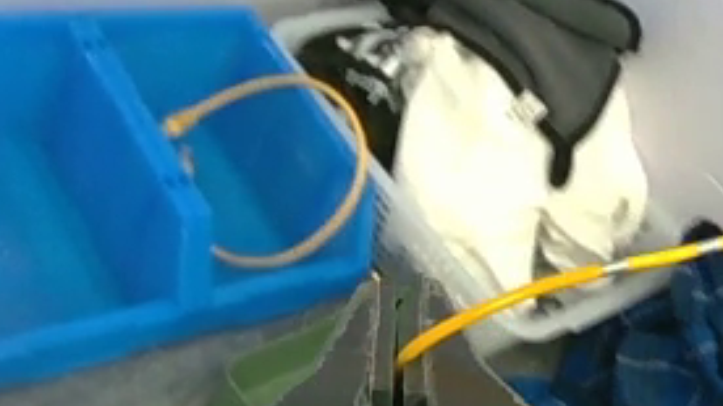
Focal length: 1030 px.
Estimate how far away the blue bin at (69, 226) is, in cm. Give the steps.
Real size ≈ 24.6 cm
Edges: (80, 15), (167, 341)
Size in pixels = √((167 − 80)² + (341 − 15)²) = 337 px
Depth = focal length × real size ÷ size in pixels = 1030 × 24.6 ÷ 337 = 75.2 cm
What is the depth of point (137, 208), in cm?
69.2
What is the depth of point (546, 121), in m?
0.828
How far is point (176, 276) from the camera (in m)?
0.664
